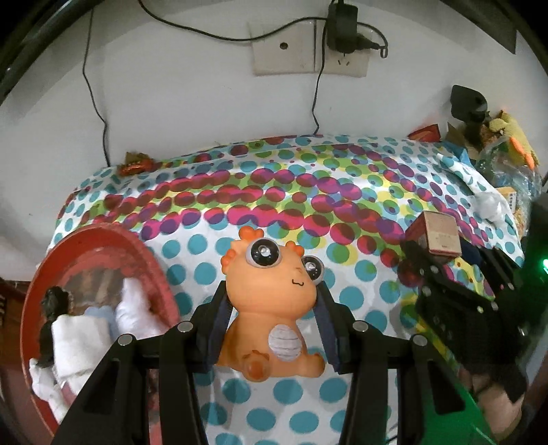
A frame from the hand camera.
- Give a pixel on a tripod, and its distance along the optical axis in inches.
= no tripod in view
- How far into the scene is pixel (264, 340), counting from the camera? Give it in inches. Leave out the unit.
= 3.3
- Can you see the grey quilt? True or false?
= false
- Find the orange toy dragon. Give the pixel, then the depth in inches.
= (270, 308), 3.6 inches
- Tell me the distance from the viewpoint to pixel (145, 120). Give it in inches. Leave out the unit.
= 10.0
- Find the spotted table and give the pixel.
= (308, 192)
